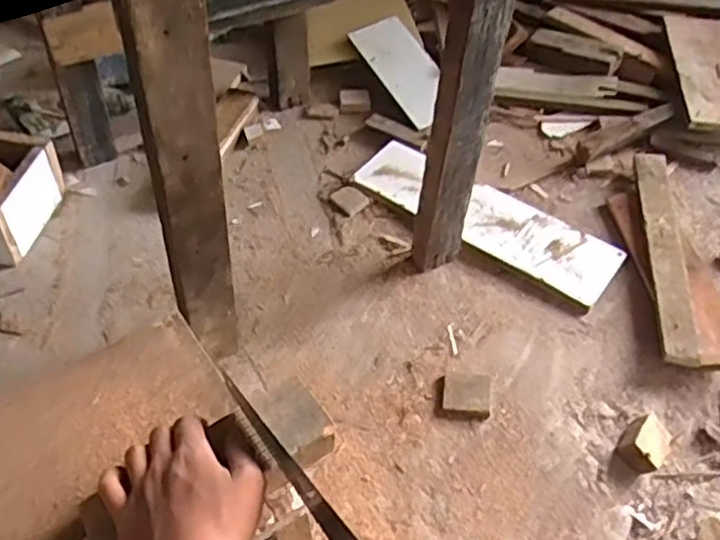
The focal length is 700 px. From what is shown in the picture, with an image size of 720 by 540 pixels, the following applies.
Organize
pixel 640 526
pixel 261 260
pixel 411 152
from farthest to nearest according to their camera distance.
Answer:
pixel 411 152, pixel 261 260, pixel 640 526

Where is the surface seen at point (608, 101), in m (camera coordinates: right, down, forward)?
(0.424, -0.288, 1.194)

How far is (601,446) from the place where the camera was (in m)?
0.814

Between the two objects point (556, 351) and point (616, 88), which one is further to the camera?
point (616, 88)

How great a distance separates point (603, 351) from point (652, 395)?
7.9 centimetres

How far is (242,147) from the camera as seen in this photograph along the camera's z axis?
1.142 metres

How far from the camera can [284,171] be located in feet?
3.669

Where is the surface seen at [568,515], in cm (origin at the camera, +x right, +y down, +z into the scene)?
(22.6, 26.5, 75.6)

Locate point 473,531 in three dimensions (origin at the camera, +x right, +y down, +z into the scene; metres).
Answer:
(0.120, 0.278, 0.743)

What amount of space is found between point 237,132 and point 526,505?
725 mm

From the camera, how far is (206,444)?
491 millimetres

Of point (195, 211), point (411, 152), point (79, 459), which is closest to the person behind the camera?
point (79, 459)

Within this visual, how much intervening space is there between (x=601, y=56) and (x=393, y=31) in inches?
14.45

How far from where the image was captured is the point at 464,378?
2.778 feet

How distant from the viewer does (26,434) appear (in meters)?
0.572

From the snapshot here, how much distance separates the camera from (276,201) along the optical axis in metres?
1.073

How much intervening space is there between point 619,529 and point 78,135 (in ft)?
3.005

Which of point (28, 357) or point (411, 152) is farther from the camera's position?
point (411, 152)

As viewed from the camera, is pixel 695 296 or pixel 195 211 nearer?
pixel 195 211

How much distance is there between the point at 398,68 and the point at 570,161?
0.335 metres

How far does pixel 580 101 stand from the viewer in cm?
120.9

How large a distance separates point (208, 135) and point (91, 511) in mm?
327

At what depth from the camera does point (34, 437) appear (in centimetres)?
57.0
